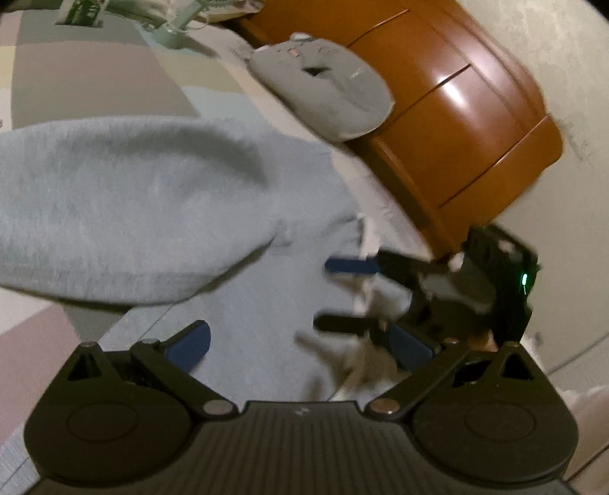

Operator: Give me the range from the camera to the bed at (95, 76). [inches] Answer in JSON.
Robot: {"answer_in": 8.7}
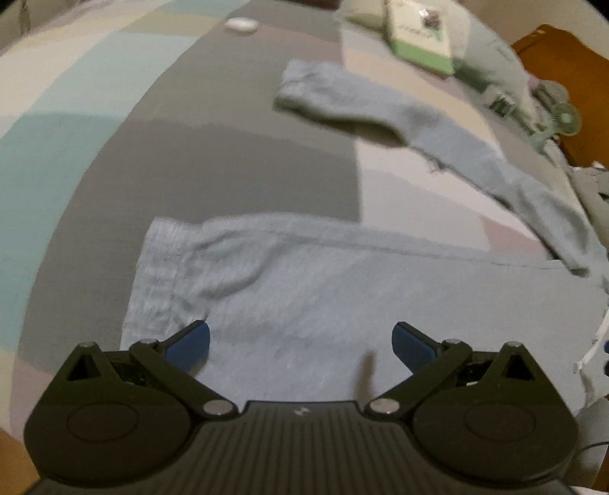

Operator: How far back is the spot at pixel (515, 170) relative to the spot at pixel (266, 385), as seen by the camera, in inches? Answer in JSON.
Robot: {"answer_in": 7.5}
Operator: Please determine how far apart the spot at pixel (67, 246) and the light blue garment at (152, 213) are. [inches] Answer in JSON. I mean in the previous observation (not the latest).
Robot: {"answer_in": 2.8}
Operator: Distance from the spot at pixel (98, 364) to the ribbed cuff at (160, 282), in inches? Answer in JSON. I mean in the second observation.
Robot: {"answer_in": 3.4}
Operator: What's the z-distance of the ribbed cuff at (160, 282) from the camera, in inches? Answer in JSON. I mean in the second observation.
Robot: {"answer_in": 5.9}
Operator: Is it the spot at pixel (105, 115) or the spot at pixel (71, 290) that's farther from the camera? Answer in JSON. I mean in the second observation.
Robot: {"answer": "spot at pixel (105, 115)"}
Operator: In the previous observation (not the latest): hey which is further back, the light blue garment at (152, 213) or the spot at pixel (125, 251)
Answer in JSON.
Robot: {"answer": "light blue garment at (152, 213)"}
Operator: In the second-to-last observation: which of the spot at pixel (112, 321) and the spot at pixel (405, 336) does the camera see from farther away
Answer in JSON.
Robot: {"answer": "spot at pixel (112, 321)"}
